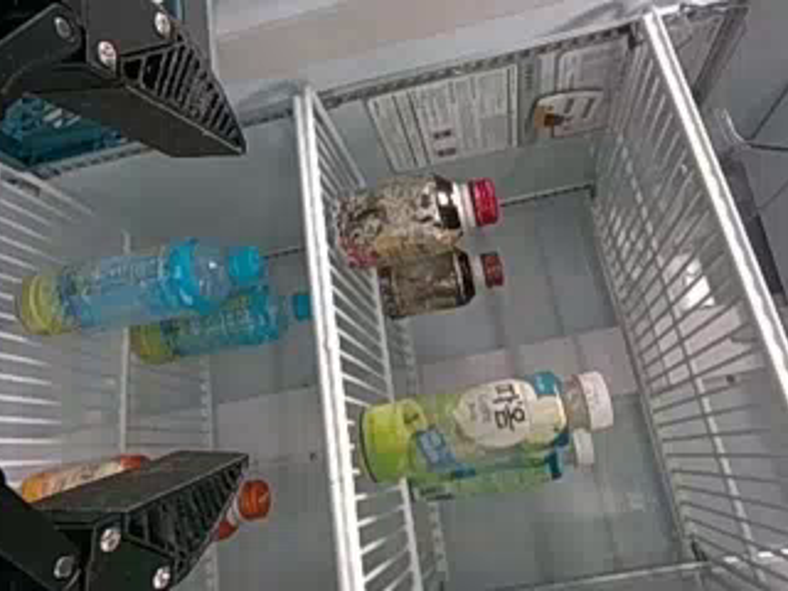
In reality, the bottle at (166, 281) is 5.8 centimetres wide.
